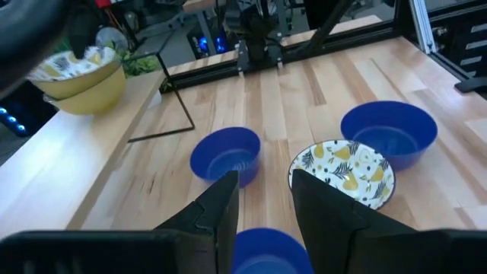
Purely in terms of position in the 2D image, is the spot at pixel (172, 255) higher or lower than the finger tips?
The spot at pixel (172, 255) is lower in the 2D image.
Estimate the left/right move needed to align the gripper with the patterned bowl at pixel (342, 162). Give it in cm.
Maybe 12.7cm to the right.
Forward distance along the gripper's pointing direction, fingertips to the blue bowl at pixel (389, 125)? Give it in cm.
About 28.9cm along the axis.
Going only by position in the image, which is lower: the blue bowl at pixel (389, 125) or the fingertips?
The fingertips are lower in the image.
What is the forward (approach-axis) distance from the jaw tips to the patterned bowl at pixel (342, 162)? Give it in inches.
8.7in ahead.
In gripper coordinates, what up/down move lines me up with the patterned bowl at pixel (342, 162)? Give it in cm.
The gripper should go 9.4cm down.
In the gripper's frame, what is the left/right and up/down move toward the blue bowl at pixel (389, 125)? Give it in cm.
The gripper should go 22.5cm to the right and 5.9cm down.
